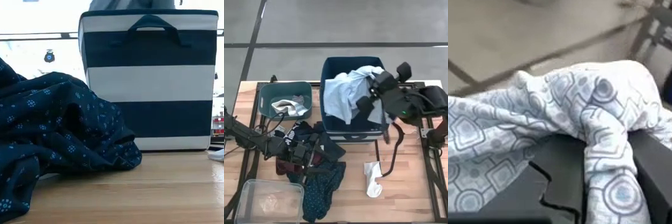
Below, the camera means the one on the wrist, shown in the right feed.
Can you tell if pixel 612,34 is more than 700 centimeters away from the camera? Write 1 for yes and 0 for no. 0
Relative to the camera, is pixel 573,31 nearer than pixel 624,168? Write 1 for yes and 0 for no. 0
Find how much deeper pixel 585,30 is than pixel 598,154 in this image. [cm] about 360.9 centimeters
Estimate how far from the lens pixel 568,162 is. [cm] about 7.7 centimeters
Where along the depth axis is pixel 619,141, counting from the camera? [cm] about 8.2 centimeters
